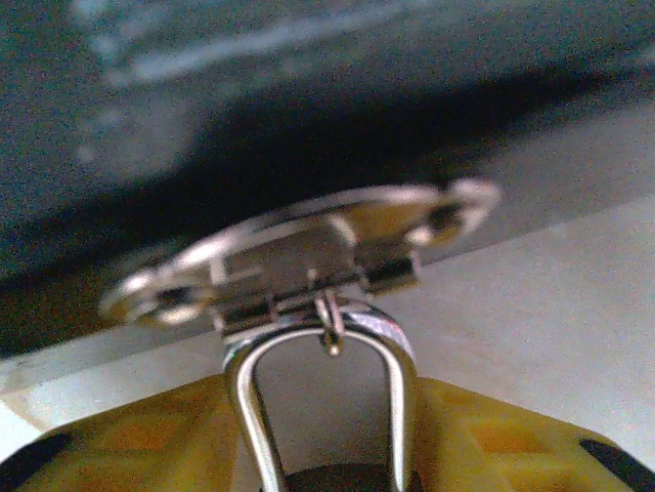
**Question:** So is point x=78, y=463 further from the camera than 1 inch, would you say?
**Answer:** Yes

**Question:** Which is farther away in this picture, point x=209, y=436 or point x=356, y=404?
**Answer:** Point x=356, y=404 is further.

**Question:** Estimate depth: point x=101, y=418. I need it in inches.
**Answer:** 2.7 inches.

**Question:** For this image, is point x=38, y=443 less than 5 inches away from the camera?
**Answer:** Yes

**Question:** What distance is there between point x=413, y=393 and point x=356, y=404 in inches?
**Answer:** Roughly 0.9 inches.

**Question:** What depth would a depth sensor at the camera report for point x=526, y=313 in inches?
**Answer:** About 3.9 inches from the camera.

